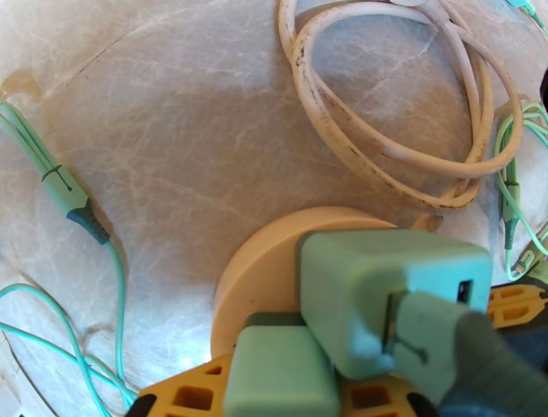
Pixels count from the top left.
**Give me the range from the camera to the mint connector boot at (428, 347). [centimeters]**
4.3 centimeters, roughly.

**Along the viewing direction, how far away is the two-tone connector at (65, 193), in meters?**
Maybe 0.093 meters.

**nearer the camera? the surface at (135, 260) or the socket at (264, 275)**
That would be the socket at (264, 275).

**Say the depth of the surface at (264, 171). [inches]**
Somewhere near 4.5 inches.

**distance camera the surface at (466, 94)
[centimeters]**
Approximately 11.9 centimeters.

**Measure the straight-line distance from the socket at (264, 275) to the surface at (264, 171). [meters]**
0.043 meters or so.

